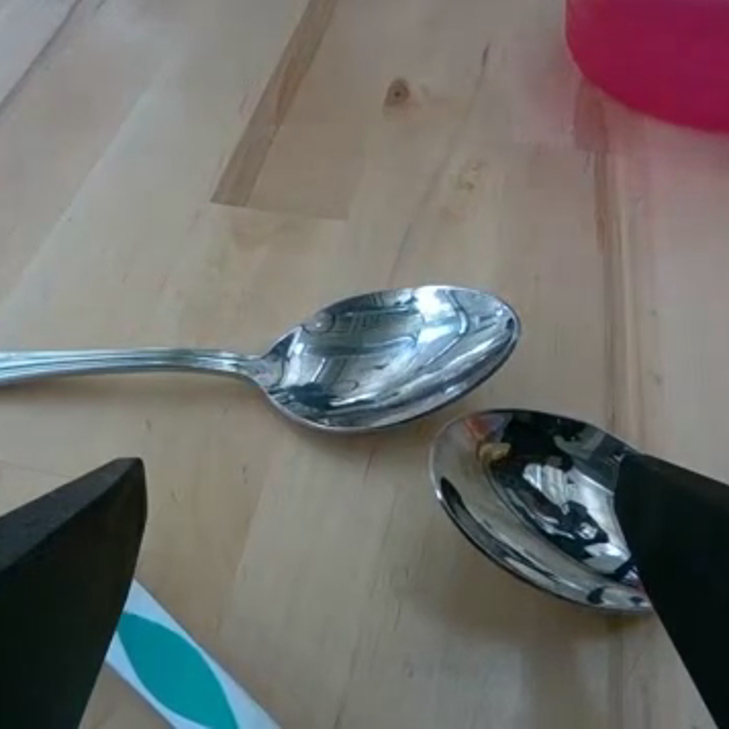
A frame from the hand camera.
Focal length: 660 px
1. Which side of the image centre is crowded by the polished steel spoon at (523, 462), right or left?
Right
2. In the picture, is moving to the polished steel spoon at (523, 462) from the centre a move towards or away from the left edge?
Away from
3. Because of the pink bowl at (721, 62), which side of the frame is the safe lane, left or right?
Left
